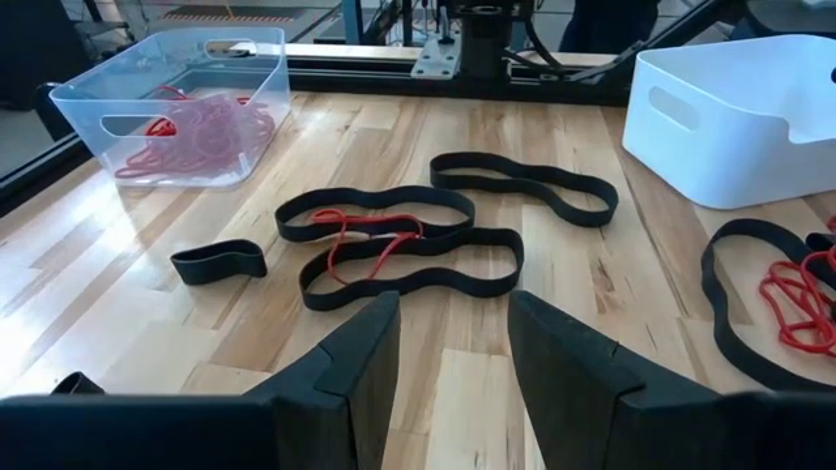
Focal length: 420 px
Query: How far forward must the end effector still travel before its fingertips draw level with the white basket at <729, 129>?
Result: 195 millimeters
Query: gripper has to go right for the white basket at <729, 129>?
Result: yes
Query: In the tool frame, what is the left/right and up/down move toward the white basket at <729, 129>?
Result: 198 millimeters right; 28 millimeters up
